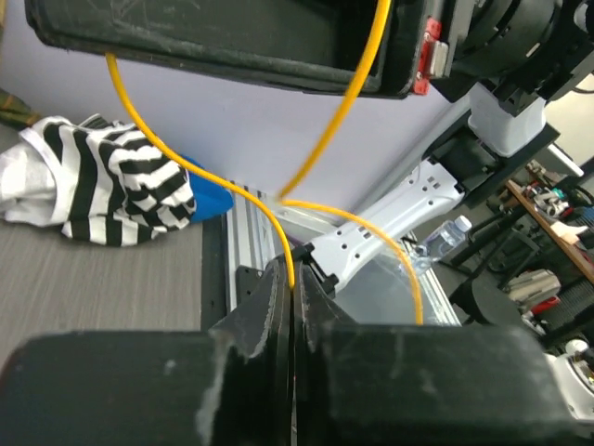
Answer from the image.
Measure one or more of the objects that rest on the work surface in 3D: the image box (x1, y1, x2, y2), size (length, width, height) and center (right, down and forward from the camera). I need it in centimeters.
black white striped cloth: [20, 116, 197, 246]; [18.1, 13.6, 11.9]; [-23.7, -5.1, 44.5] cm

